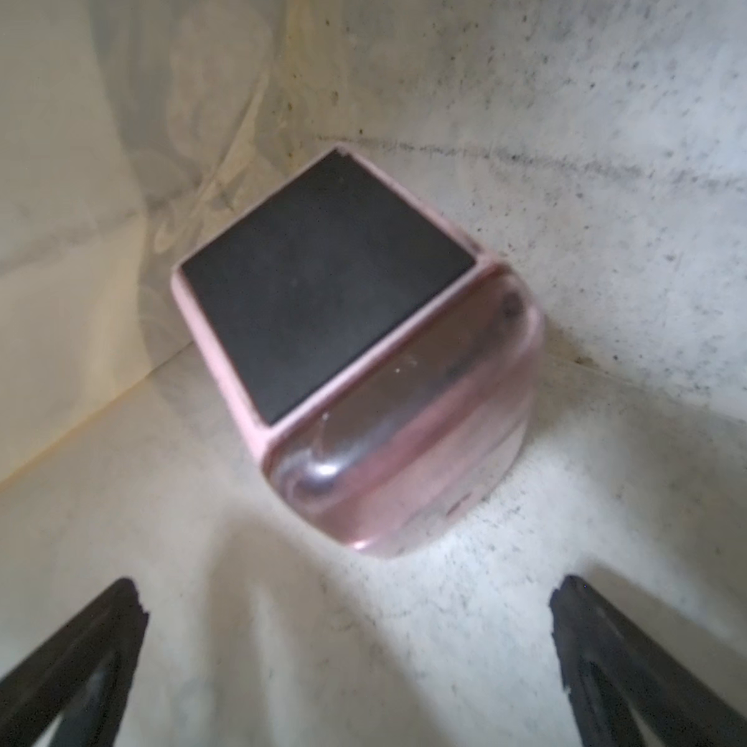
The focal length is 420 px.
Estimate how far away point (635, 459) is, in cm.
13.1
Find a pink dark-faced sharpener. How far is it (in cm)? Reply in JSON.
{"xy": [366, 328], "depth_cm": 7.6}
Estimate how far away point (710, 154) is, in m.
0.113
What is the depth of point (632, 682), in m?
0.069
